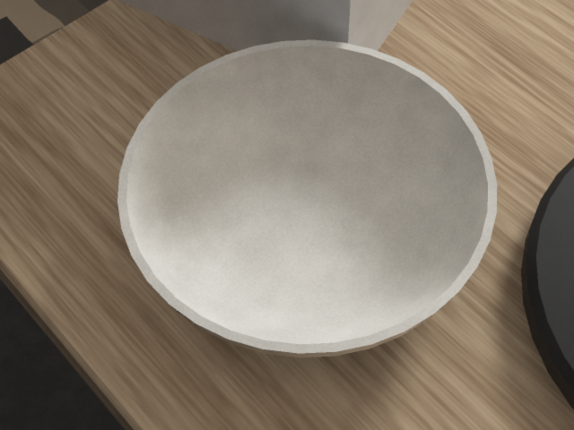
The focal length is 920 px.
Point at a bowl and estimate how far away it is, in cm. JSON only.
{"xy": [307, 198], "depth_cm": 34.0}
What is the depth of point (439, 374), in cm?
30.6
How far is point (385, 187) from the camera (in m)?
0.34
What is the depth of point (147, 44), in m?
0.39
